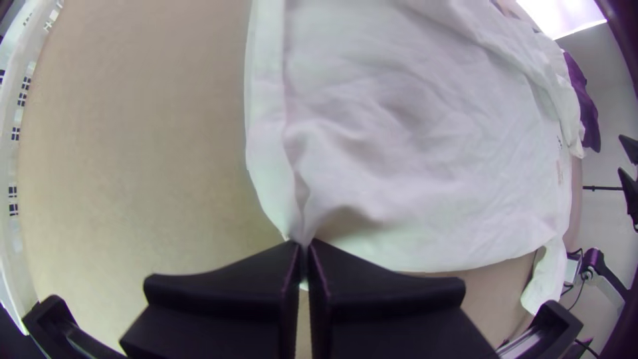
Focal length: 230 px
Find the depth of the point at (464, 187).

around 0.146 m

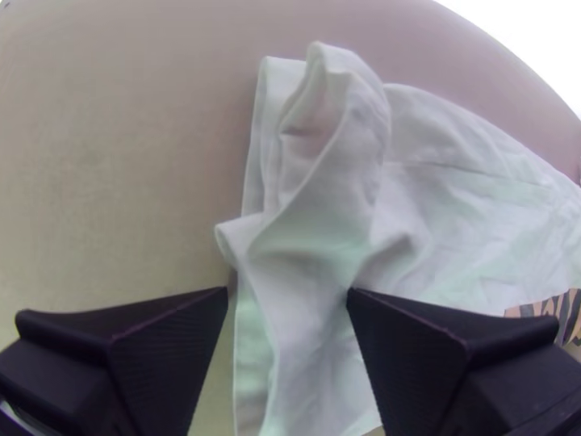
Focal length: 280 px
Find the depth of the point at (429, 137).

around 0.138 m

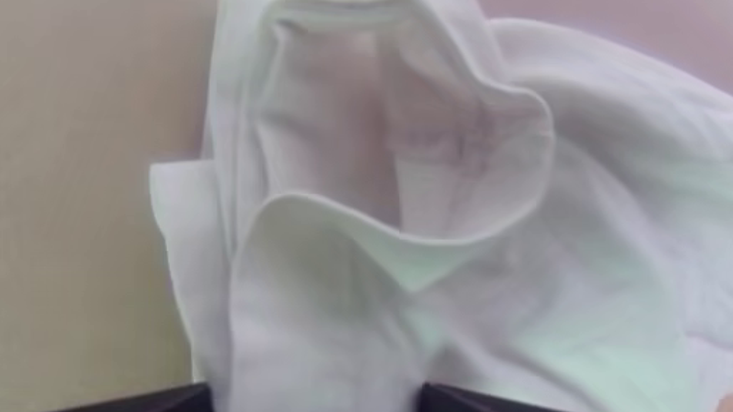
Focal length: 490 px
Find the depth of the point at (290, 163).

around 0.117 m

